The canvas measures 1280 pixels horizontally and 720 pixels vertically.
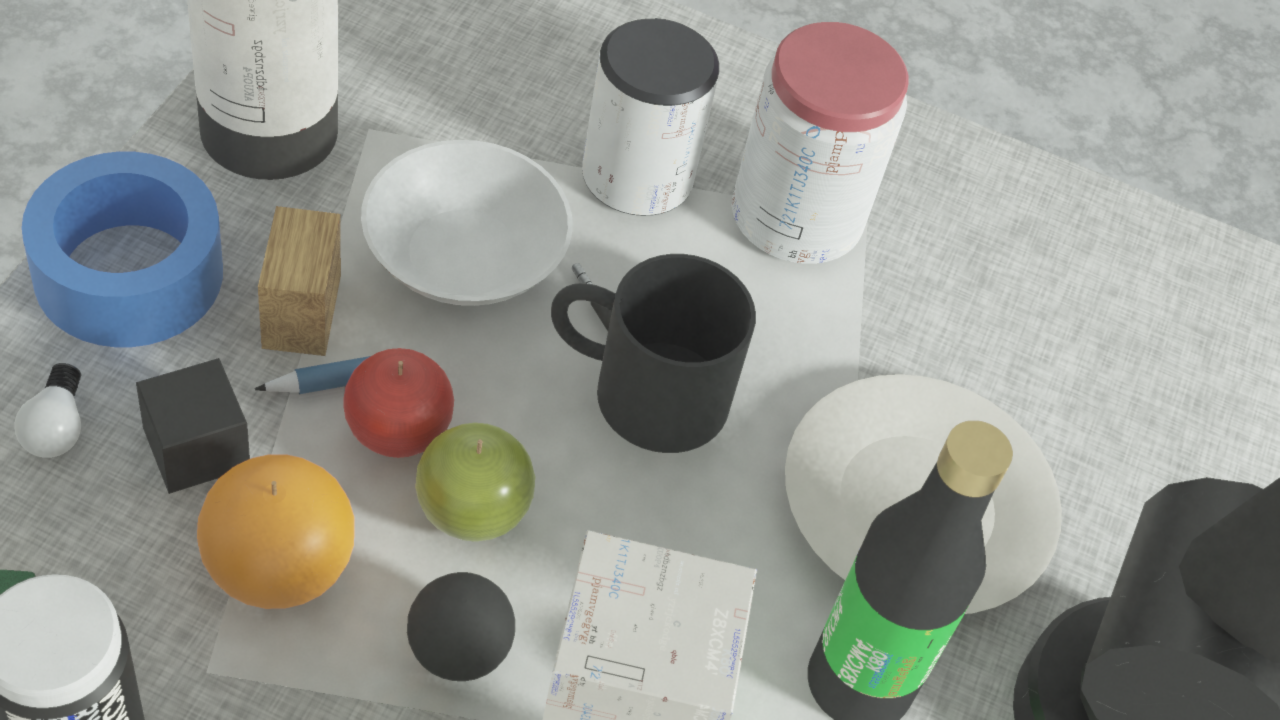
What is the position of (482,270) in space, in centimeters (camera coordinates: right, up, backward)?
(-9.8, 5.5, -111.4)

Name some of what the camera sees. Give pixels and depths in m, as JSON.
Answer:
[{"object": "ball", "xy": [461, 626], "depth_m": 0.912}, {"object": "can", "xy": [649, 115], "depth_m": 1.084}]

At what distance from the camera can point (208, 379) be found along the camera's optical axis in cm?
98.9

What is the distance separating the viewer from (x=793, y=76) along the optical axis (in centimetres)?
106.0

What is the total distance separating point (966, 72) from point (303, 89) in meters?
1.57

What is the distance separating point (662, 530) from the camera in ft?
3.36

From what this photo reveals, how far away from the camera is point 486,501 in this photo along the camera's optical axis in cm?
96.1

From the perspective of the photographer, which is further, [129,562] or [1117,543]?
[1117,543]

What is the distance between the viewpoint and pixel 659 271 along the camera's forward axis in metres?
1.04

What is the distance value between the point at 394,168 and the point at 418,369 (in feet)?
0.56

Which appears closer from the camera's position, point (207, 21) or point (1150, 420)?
point (207, 21)

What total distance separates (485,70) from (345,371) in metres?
0.28

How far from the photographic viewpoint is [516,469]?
0.97 meters

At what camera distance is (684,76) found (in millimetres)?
1087

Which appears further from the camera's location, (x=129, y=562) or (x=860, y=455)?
(x=860, y=455)

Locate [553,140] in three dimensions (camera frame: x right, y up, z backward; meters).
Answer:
(-0.057, 0.146, -1.192)

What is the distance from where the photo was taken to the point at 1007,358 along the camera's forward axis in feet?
3.72

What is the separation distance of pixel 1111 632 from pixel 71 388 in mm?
573
